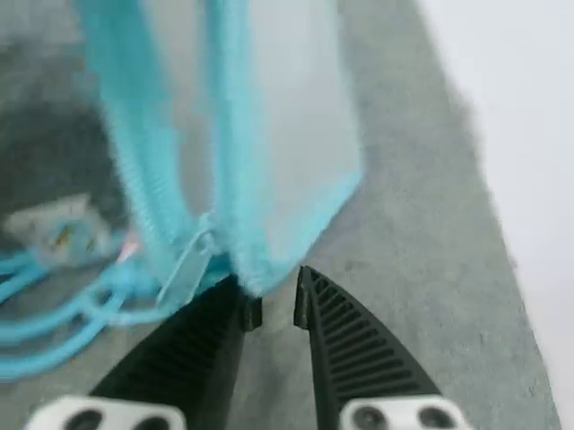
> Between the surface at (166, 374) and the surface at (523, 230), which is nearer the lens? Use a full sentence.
Looking at the surface at (523, 230) and the surface at (166, 374), the camera sits closer to the surface at (166, 374).
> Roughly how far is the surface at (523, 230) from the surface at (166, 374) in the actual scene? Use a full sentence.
The surface at (166, 374) lies at a distance from the surface at (523, 230) of about 15.5 inches.
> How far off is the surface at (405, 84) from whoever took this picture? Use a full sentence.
The surface at (405, 84) appears at a camera distance of 12.9 inches.
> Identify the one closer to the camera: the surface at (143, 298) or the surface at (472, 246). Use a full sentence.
When the surface at (143, 298) and the surface at (472, 246) are compared by distance to the camera, the closer is the surface at (143, 298).
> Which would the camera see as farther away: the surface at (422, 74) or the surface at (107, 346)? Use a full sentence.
When the surface at (422, 74) and the surface at (107, 346) are compared by camera distance, the farther is the surface at (422, 74).
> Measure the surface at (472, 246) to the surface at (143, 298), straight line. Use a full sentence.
Taking depth into account, the surface at (472, 246) and the surface at (143, 298) are 10.7 inches apart.
